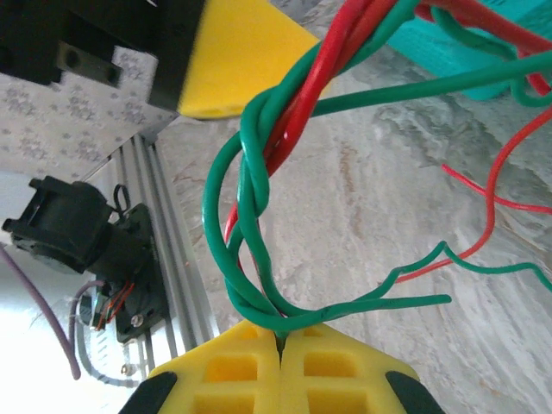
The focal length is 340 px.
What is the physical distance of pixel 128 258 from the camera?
0.404 metres

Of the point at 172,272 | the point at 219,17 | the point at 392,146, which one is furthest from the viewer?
the point at 172,272

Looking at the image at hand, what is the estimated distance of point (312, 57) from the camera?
70 mm

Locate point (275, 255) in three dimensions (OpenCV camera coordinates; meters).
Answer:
(-0.002, 0.049, 0.345)

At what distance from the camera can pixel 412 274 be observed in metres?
0.270

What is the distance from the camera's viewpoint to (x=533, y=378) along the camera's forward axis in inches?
8.07

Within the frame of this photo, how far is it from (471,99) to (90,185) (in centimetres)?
40.7

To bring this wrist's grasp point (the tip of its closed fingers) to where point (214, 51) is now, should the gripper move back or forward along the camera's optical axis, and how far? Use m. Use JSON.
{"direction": "forward", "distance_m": 0.038}

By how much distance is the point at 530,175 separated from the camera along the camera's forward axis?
266 millimetres

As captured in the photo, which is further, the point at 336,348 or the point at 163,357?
the point at 163,357

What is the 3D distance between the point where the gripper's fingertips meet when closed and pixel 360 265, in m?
0.216

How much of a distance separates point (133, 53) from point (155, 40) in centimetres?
50.5

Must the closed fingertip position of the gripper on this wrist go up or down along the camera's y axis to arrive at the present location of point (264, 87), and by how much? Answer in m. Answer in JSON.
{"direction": "up", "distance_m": 0.081}

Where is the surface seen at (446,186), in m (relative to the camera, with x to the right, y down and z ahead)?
(0.149, -0.018, 0.295)

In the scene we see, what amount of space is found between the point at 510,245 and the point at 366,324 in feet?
0.401

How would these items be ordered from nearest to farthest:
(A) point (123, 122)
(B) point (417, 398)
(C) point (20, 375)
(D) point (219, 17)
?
(B) point (417, 398) → (D) point (219, 17) → (C) point (20, 375) → (A) point (123, 122)

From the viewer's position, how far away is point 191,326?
353mm

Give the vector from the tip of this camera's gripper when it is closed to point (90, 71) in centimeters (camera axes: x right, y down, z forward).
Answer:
(-7.2, -8.7, 3.3)

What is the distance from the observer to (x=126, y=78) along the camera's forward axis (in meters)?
0.585

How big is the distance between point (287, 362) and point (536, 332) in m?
0.227

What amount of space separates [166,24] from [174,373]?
0.130 meters

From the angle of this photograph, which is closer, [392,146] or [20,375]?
[392,146]

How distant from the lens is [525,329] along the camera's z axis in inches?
8.60

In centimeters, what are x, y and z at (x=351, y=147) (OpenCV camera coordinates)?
(8.2, -6.5, 37.0)

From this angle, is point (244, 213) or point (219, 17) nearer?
point (244, 213)

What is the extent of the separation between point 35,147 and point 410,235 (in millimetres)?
642

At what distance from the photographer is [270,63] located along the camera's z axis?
0.127 m
